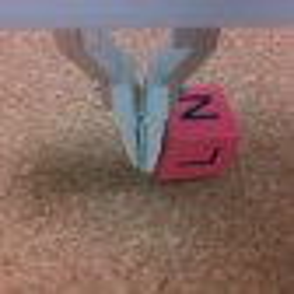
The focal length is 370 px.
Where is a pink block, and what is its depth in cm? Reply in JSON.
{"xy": [201, 134], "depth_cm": 17.3}
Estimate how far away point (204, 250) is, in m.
0.172
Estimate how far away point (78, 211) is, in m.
0.186
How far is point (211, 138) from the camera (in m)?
0.173
